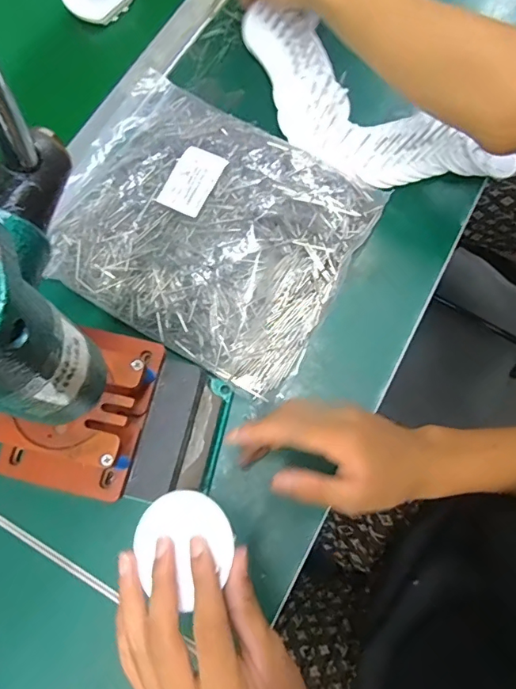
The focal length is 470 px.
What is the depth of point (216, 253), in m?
0.39
